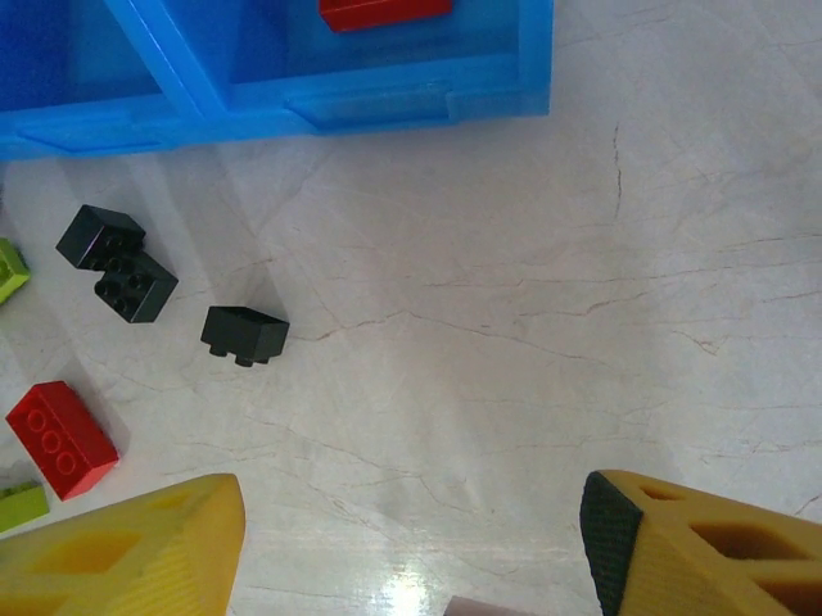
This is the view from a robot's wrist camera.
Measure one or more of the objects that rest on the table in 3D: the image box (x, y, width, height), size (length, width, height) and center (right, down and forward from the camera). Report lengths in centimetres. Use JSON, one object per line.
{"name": "black toy brick", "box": [202, 307, 87, 60], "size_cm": [3.4, 2.7, 3.2], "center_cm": [-8.5, 1.3, 26.8]}
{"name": "black toy brick", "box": [57, 205, 88, 66], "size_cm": [3.5, 2.7, 3.2], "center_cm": [-17.4, -3.9, 28.9]}
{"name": "black toy brick", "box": [94, 252, 83, 71], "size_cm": [3.5, 3.5, 2.3], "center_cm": [-15.6, -1.3, 28.9]}

